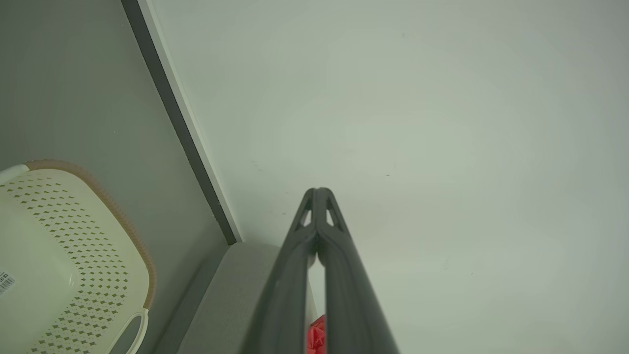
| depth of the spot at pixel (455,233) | 29.2 in |
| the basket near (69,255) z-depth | 14.3 in |
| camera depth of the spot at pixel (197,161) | 27.1 in |
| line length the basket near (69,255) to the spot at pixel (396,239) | 31.8 in |
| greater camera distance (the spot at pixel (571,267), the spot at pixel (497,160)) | the spot at pixel (571,267) |
